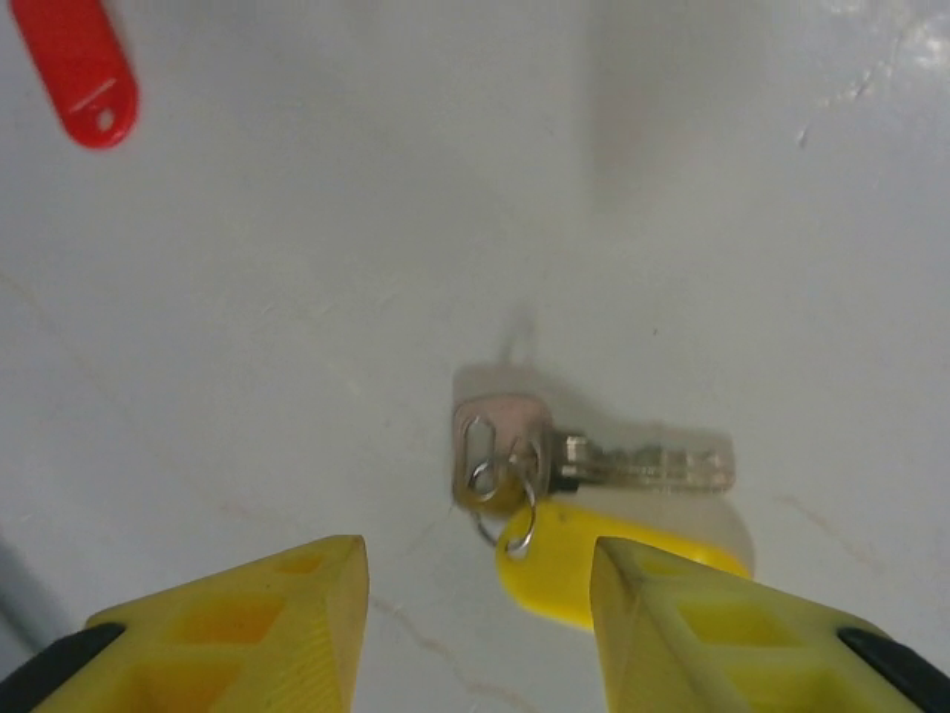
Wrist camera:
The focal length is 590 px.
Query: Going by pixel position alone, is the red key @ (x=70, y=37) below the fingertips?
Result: no
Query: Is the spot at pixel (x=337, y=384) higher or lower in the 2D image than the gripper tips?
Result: higher
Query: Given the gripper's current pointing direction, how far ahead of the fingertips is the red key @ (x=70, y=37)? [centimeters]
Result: 8 cm
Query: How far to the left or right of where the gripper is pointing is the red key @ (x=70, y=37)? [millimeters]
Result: left by 94 mm
